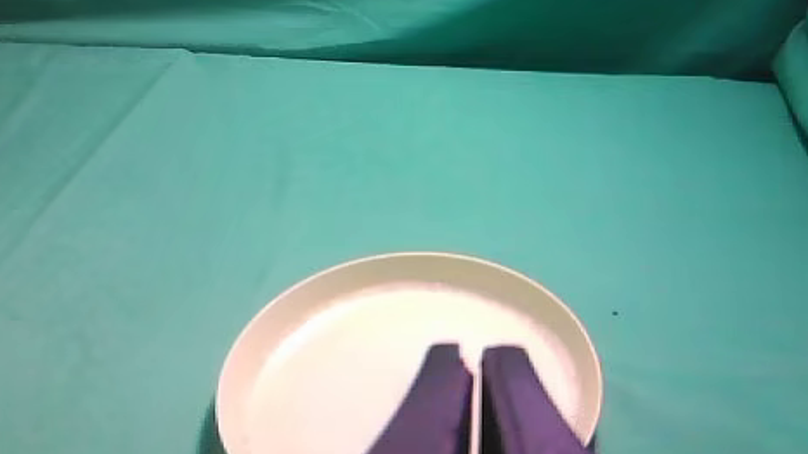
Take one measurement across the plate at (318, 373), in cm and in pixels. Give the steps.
Physical span ≈ 18.4 cm
Edge pixels: (218, 421), (579, 322)
Apparent span = √((579 − 218)² + (421 − 322)²) = 374 px
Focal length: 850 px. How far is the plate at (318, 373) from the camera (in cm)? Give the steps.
Distance from the camera = focal length × physical span ÷ apparent span = 850 × 18.4 ÷ 374 = 41.8 cm
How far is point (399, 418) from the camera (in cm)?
9.2
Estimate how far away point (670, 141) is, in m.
0.644
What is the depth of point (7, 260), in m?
0.519
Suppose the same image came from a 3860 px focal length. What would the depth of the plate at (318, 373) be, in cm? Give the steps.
Distance from the camera = focal length × physical span ÷ apparent span = 3860 × 18.4 ÷ 374 = 189.9 cm
